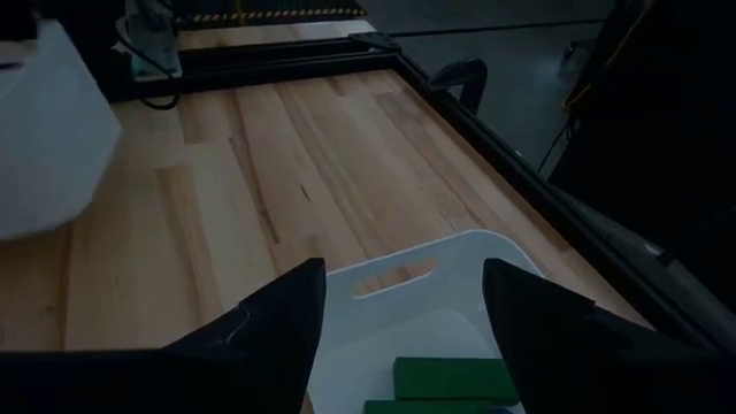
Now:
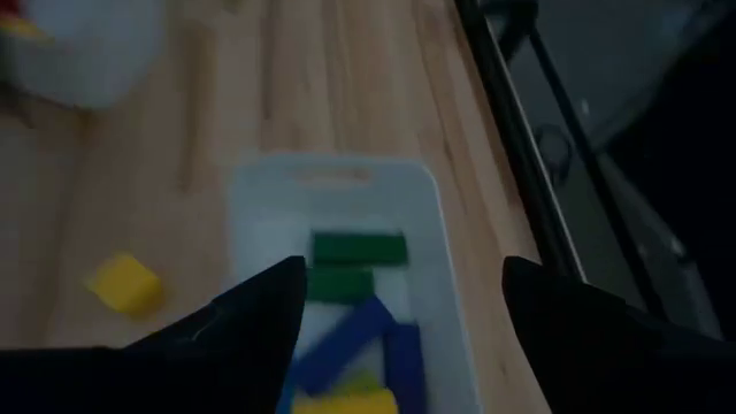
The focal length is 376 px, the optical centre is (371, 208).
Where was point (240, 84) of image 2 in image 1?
[233, 214]
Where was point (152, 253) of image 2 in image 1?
out of view
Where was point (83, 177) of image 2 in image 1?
hidden
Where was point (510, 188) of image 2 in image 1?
[551, 233]
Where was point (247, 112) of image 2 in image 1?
[252, 241]
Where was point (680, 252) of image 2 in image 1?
[657, 252]
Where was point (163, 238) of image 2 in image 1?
out of view
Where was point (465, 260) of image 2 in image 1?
hidden
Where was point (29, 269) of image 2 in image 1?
out of view
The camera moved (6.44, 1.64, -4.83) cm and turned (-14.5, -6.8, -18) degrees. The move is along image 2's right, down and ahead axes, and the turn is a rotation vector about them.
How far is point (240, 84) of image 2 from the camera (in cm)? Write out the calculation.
Match in image 1: (233, 214)
Lens distortion: small
Without the rotation = (233, 214) rotated by (14.5, 6.8, 18) degrees = (297, 83)
Shift in x = 297 − 240 = 57 px
Pixels from centre = 297 − 371 = -74 px
Depth = (focal length × move right − pixels from centre × move ahead) ÷ shift = (376 × 6.44 − (-74) × (-4.83)) ÷ 57 = (2421.44 − 357.42) ÷ 57 = 2064.02 ÷ 57 = 36.2 cm
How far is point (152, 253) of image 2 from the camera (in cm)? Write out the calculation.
Match in image 1: out of view, so can't triangulate
Estimated depth ≈ 27.8 cm
